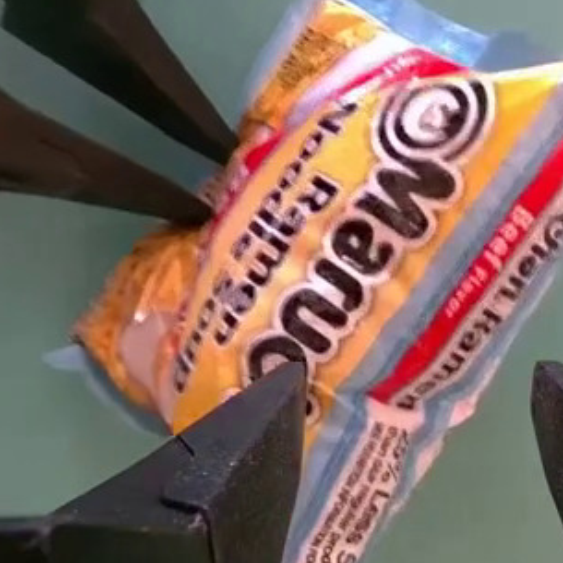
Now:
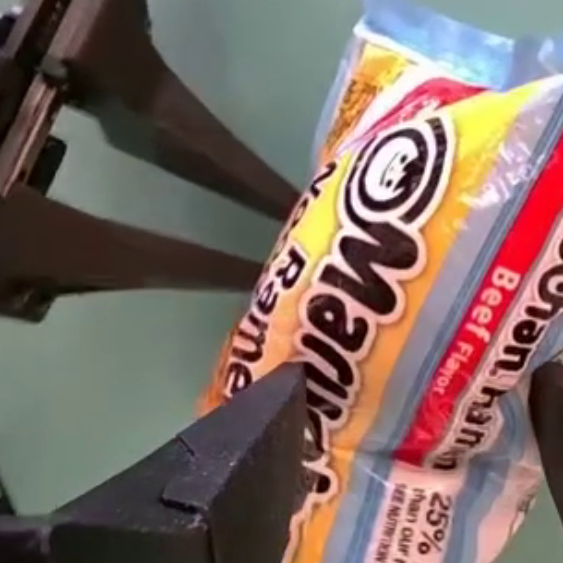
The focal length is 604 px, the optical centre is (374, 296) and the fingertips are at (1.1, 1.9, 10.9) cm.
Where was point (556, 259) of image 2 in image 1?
[562, 208]
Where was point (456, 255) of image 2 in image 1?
[489, 193]
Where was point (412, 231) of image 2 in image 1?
[453, 169]
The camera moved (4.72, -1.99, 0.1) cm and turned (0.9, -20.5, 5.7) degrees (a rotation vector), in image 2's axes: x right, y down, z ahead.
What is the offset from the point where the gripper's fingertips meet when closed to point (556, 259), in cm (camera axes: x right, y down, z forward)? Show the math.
Match in image 1: (562, 208)
Lens distortion: small
With the camera's turn undone = (562, 208) rotated by (-0.9, 20.5, -5.7) degrees = (828, 167)
Disparity in x = 828 - 556 = 272 px
Pixels from centre = 828 - 374 = 454 px
Depth = (focal length * move right - pixels from centre * move ahead) / disparity = (604 * 4.72 - 454 * 0.1) / 272 = (2850.88 - 45.4) / 272 = 2805.48 / 272 = 10.3 cm
Right of the camera = (x - centre x) * depth / focal length = (556 - 374) * 10.3 / 604 = 3.1 cm
Down from the camera = (y - centre y) * depth / focal length = (259 - 296) * 10.3 / 604 = -0.6 cm
Offset = (right, down, depth) - fingertips = (3.1, -0.6, 10.3) - (1.1, 1.9, 10.9) = (2.0, -2.5, -0.6) cm
Is that point where the fingertips would close? no
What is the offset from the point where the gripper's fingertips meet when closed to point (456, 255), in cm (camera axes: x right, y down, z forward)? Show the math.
Match in image 1: (489, 193)
Lens distortion: small
With the camera's turn undone = (489, 193) rotated by (-0.9, 20.5, -5.7) degrees = (727, 164)
Disparity in x = 727 - 456 = 271 px
Pixels from centre = 727 - 374 = 353 px
Depth = (focal length * move right - pixels from centre * move ahead) / disparity = (604 * 4.72 - 353 * 0.1) / 271 = (2850.88 - 35.3) / 271 = 2815.58 / 271 = 10.4 cm
Right of the camera = (x - centre x) * depth / focal length = (456 - 374) * 10.4 / 604 = 1.4 cm
Down from the camera = (y - centre y) * depth / focal length = (255 - 296) * 10.4 / 604 = -0.7 cm
Offset = (right, down, depth) - fingertips = (1.4, -0.7, 10.4) - (1.1, 1.9, 10.9) = (0.3, -2.6, -0.5) cm
Is that point where the fingertips would close? no
